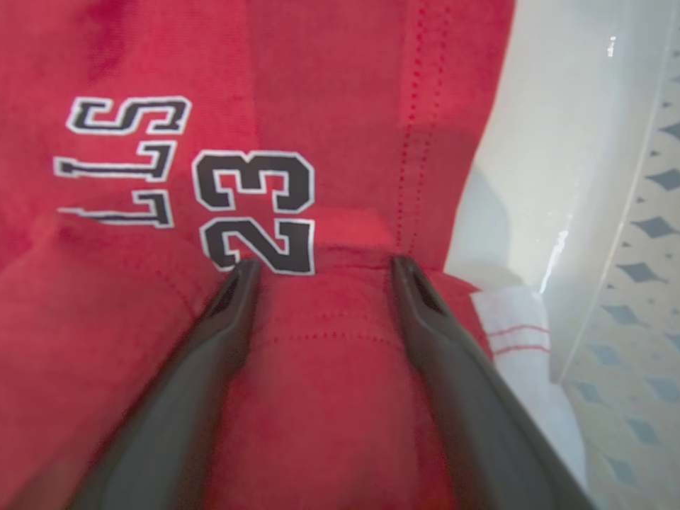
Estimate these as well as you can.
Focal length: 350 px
What distance separates the spot at pixel x=263, y=222 from the spot at pixel x=229, y=142 in centimetres? Answer in a sentence. My estimate is 2.5cm.
Tell me if the spot at pixel x=249, y=93 is beyond 7cm from the camera. yep
Please report the distance between the lens and the spot at pixel x=229, y=142. Measure in centimetres. Answer in a sentence. The spot at pixel x=229, y=142 sits about 9.7cm away.
Find the depth of the spot at pixel x=370, y=199. Measure in centimetres. Tell me briefly. Looks like 10.2cm.
Tell me the distance from the camera to the spot at pixel x=285, y=242. Measure in centimetres. Tell me briefly. About 10.4cm from the camera.
